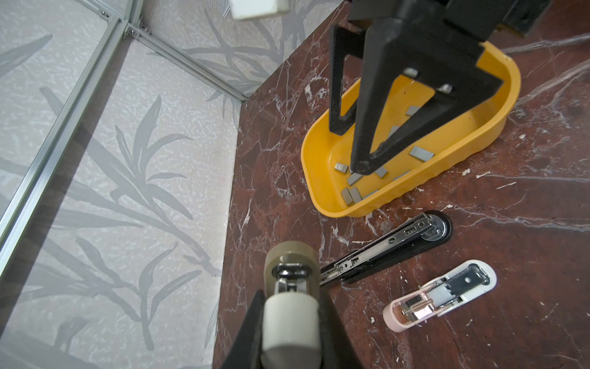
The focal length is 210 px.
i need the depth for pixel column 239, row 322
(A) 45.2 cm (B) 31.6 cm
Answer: (A)
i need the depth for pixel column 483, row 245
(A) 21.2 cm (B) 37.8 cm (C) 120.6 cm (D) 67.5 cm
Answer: (A)
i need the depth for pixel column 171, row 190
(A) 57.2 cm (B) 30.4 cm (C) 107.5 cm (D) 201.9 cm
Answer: (A)
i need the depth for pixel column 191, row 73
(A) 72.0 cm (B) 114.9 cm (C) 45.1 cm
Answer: (A)
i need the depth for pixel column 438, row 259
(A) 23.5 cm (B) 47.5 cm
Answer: (A)
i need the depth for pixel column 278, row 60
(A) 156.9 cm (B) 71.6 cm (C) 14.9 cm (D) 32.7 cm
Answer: (B)
